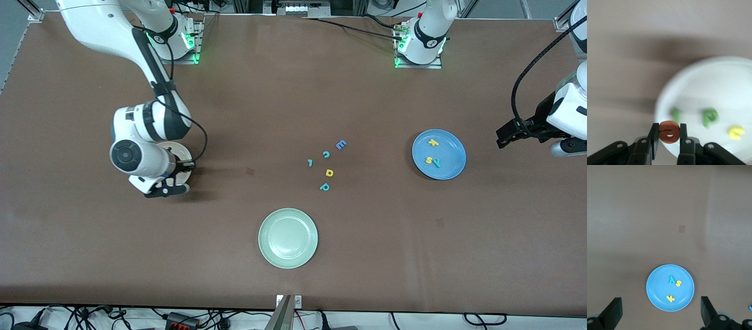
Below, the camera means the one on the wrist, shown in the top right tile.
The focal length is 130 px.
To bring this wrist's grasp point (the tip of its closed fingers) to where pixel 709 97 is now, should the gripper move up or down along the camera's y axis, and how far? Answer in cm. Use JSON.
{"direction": "up", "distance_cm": 3.6}

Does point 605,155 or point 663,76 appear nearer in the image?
point 605,155

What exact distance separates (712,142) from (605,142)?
0.760ft

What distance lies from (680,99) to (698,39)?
94mm

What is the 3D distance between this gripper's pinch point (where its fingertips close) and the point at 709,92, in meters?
0.086

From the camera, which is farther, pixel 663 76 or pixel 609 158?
pixel 663 76

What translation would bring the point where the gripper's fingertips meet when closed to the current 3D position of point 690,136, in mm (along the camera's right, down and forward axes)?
(37, 36, 72)

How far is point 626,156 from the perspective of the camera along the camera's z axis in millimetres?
108

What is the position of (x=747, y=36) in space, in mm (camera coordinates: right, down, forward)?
(107, -64, 176)

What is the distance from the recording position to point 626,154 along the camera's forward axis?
0.109 m

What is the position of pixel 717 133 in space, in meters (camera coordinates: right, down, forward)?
(0.085, 0.091, 0.231)

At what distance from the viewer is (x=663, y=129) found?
144mm

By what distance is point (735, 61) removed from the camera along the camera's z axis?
16.9 centimetres

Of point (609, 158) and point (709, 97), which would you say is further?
point (709, 97)

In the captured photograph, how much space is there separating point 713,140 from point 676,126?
0.434ft

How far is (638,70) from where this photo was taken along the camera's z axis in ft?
0.678

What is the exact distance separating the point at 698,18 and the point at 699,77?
0.269 feet

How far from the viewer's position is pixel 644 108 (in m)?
0.229

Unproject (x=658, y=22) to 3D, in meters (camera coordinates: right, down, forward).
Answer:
(-0.014, -0.081, 0.180)

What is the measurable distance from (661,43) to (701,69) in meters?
0.067

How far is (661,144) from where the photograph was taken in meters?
0.257

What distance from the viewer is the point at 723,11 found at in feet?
0.551

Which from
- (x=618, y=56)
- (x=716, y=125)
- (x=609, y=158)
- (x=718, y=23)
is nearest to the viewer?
(x=609, y=158)

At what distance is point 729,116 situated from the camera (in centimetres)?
21.8

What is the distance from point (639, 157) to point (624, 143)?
3.0 centimetres

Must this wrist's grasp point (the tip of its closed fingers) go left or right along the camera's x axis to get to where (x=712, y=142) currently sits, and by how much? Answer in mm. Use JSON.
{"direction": "right", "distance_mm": 36}

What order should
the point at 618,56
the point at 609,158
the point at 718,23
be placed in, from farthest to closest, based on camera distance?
1. the point at 618,56
2. the point at 718,23
3. the point at 609,158
